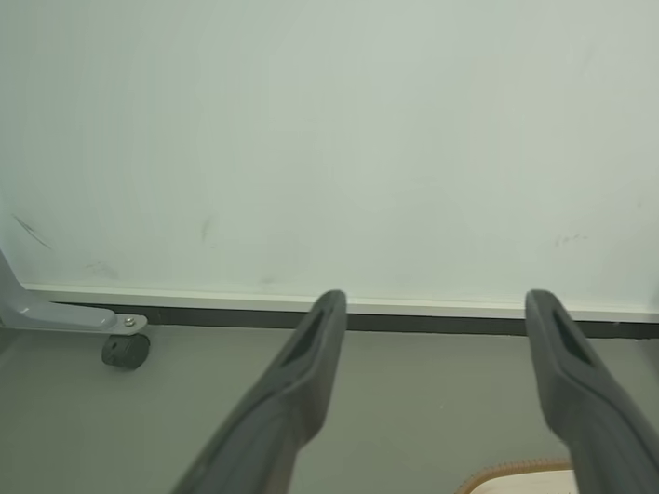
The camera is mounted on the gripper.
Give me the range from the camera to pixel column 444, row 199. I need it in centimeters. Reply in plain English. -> Pixel column 444, row 199 lies at roughly 66.9 cm from the camera.
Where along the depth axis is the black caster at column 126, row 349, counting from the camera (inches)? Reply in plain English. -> The black caster at column 126, row 349 lies at roughly 28.4 in from the camera.
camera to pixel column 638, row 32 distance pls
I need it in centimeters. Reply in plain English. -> In this image, the depth of pixel column 638, row 32 is roughly 52.4 cm.
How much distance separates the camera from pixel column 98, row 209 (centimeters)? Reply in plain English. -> In this image, the depth of pixel column 98, row 209 is roughly 74.8 cm.
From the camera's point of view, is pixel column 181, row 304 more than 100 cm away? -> No
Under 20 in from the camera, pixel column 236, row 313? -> No
